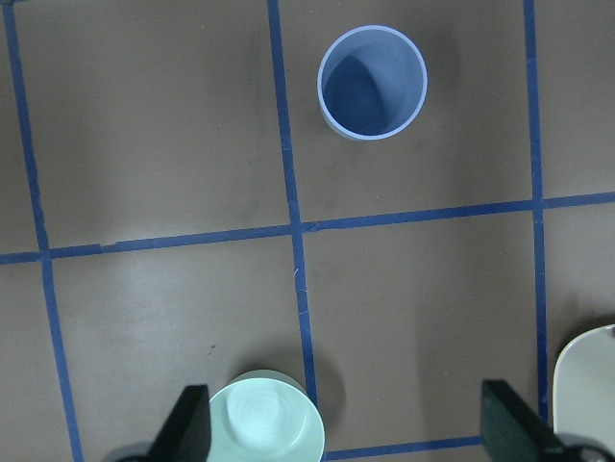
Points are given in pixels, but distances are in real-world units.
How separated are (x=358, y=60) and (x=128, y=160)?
23.2 cm

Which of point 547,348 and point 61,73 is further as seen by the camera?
point 547,348

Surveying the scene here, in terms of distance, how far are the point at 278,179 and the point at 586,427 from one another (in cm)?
40.1

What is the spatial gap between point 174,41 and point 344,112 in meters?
0.170

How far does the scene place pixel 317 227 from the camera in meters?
0.434

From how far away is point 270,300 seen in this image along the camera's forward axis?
442 mm

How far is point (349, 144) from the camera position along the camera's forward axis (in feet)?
1.398

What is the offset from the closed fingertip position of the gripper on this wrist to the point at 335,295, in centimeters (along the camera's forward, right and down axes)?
(28.2, 1.4, 0.6)

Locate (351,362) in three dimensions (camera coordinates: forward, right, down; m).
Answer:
(0.451, 0.042, 0.132)

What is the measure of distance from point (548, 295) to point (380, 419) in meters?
0.211

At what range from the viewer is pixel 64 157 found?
42.2 centimetres

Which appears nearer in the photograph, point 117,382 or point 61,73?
point 61,73

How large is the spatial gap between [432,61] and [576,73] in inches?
5.40

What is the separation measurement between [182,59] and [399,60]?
7.89 inches

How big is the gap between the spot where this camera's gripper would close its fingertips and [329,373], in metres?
0.305

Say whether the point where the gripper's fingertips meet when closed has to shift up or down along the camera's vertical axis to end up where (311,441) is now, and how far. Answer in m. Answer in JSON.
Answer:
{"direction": "down", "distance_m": 0.146}

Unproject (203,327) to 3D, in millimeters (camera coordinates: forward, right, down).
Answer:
(444, -106, 96)

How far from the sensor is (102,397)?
45.1 centimetres

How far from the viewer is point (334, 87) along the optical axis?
41.7cm

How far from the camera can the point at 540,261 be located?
0.442 meters

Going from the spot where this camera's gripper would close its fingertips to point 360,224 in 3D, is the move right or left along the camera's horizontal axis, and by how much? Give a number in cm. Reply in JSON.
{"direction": "right", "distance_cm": 3.8}

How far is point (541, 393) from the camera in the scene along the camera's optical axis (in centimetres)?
45.8

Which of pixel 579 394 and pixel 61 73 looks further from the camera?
pixel 579 394

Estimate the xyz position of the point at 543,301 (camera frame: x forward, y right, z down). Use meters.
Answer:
(0.447, 0.234, 0.071)

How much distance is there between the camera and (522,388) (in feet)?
1.499
